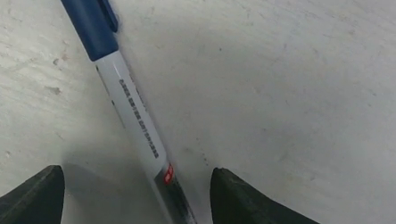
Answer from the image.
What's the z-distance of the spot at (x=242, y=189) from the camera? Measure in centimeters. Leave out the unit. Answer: 11.7
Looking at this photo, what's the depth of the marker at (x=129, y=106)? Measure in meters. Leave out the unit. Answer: 0.139
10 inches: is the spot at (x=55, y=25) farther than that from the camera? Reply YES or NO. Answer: NO
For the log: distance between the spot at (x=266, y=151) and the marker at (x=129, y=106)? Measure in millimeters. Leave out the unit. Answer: 54
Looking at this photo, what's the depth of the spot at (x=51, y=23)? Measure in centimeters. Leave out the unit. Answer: 13.4
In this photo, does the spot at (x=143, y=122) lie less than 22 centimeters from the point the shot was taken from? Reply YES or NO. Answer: YES
